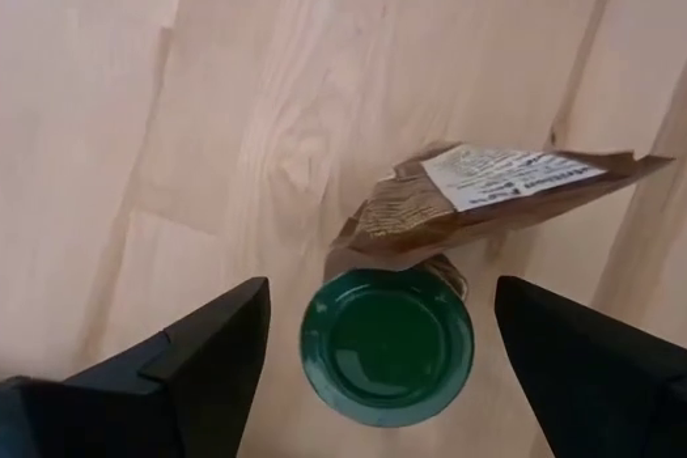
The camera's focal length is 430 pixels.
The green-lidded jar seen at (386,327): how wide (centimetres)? 4.2 cm.
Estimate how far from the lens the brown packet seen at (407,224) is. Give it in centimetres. 10.5 cm.
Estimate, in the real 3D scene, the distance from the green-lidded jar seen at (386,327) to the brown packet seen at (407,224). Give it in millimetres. 26 mm.
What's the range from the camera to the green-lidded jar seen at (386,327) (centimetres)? 10.0 cm.
